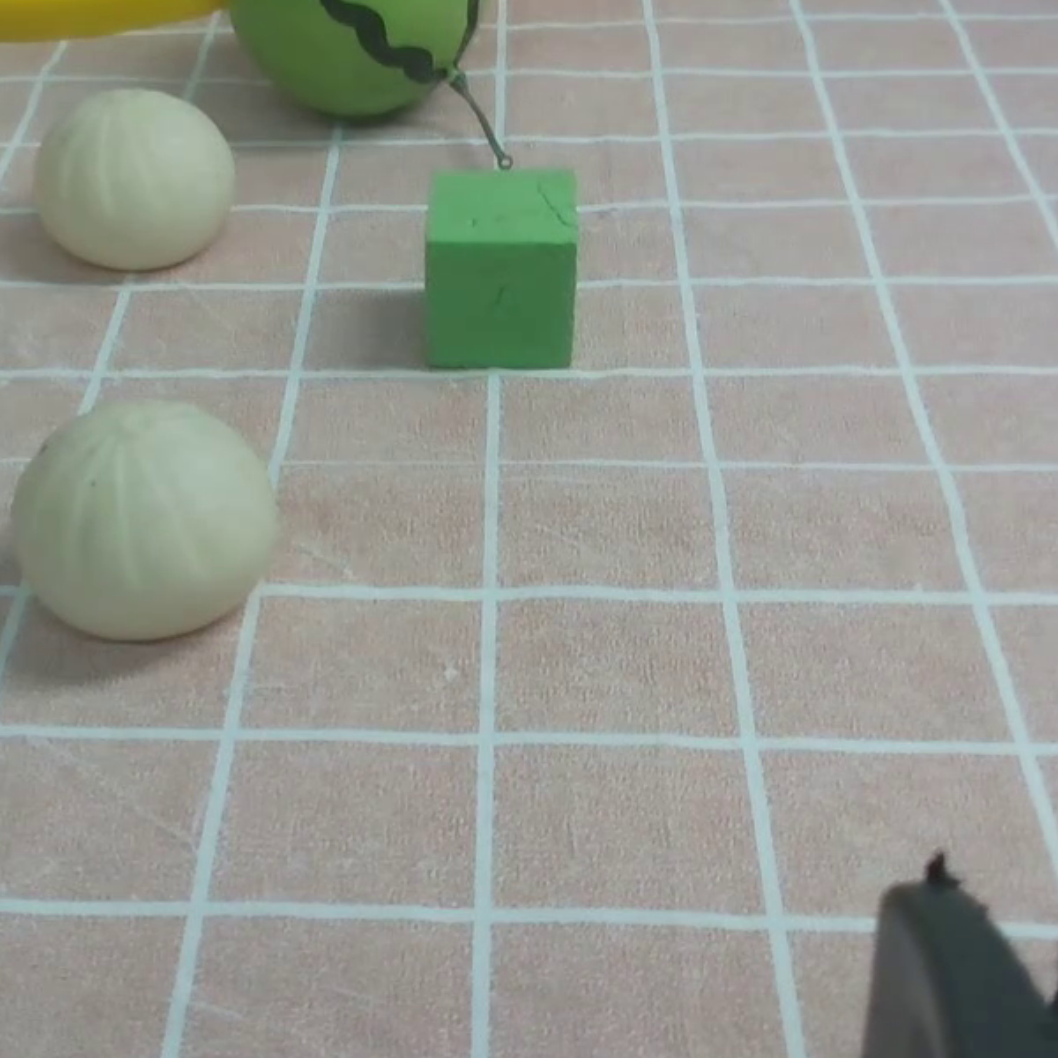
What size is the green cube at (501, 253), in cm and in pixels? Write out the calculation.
True size ~ 4.8 cm
Opposite edges: (501, 171), (501, 367)
Size in the image = 367 - 171 = 196 px
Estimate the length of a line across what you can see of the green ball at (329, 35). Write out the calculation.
True size ~ 7.0 cm
Opposite edges: (237, 35), (471, 35)
Size in the image = 471 - 237 = 234 px
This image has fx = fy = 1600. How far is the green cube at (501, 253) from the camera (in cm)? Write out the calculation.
Distance from the camera = focal length * true size / size in the image = 1600 * 4.8 / 196 = 39.2 cm
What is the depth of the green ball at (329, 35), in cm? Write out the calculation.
Distance from the camera = focal length * true size / size in the image = 1600 * 7.0 / 234 = 47.9 cm
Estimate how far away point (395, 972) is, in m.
0.269
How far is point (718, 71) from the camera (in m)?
0.515
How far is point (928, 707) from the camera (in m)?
0.307
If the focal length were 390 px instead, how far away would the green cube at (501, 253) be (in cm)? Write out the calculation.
Distance from the camera = focal length * true size / size in the image = 390 * 4.8 / 196 = 9.6 cm
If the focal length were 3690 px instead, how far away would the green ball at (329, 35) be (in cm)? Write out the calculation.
Distance from the camera = focal length * true size / size in the image = 3690 * 7.0 / 234 = 110.4 cm
